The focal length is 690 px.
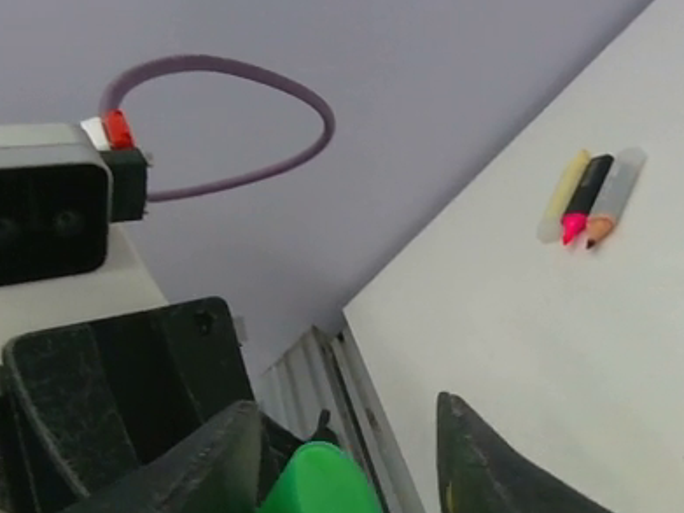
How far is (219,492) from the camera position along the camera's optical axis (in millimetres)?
91

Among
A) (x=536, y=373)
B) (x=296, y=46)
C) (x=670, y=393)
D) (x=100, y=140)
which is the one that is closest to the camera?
(x=100, y=140)

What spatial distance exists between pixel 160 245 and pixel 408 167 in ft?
0.909

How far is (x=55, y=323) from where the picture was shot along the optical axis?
0.679 ft

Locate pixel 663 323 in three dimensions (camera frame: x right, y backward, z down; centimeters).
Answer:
(20.8, -43.5, 4.3)

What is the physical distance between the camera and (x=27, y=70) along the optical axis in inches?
25.61

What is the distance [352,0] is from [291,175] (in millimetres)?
180

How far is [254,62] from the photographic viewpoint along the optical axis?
0.689 meters

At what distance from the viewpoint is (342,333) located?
0.783 metres

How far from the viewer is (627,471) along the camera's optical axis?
15.05 inches

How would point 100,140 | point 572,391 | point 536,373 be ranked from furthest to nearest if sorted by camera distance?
1. point 536,373
2. point 572,391
3. point 100,140

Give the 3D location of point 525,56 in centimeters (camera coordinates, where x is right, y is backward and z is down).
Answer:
(19.3, -73.8, -20.8)

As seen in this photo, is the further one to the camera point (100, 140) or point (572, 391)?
point (572, 391)

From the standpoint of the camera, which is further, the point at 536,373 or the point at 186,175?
the point at 186,175

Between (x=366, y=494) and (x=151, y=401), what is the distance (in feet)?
0.299

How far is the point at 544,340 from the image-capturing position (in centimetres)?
50.7

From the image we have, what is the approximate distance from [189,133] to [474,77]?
298 mm

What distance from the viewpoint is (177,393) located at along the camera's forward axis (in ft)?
0.644

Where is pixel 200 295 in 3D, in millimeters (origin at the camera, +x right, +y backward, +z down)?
(-155, -768, 43)

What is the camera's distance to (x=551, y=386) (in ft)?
1.550

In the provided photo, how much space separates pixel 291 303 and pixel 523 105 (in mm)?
336

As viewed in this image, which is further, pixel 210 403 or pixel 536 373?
pixel 536 373

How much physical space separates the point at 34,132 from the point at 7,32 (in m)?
0.502
